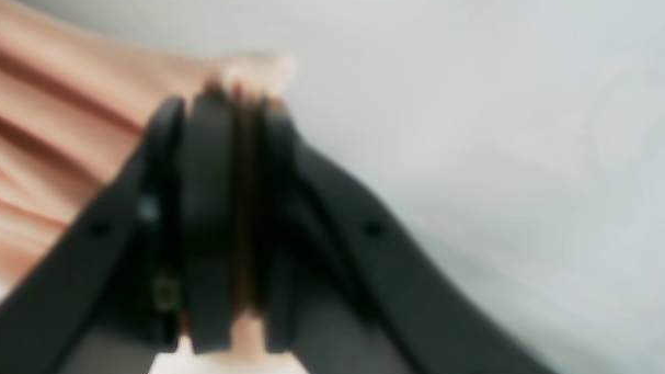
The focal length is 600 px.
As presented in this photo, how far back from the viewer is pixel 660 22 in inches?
16.17

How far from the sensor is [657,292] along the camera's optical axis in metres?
0.54

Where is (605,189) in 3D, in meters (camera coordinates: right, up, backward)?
(0.200, -0.001, -0.485)

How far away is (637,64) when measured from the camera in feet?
1.41

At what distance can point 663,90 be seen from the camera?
1.444 ft

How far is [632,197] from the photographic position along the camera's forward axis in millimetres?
491

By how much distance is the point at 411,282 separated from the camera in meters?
0.08

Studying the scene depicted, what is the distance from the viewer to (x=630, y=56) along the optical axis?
427mm

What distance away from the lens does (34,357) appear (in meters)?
0.06

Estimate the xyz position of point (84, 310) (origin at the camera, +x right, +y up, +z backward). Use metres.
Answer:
(-0.029, -0.014, -0.066)

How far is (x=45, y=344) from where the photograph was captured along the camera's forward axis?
0.06m
